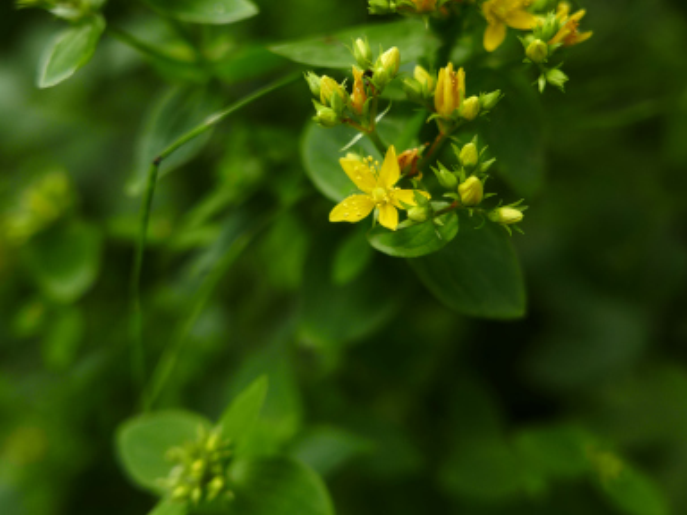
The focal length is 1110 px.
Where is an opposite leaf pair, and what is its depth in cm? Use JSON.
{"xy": [222, 472], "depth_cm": 25.6}
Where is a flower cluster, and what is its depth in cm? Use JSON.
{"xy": [469, 20], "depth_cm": 23.4}
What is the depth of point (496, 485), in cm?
31.9
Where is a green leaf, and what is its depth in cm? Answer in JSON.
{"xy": [373, 34], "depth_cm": 24.1}
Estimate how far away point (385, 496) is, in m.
0.342
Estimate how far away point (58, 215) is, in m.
0.353
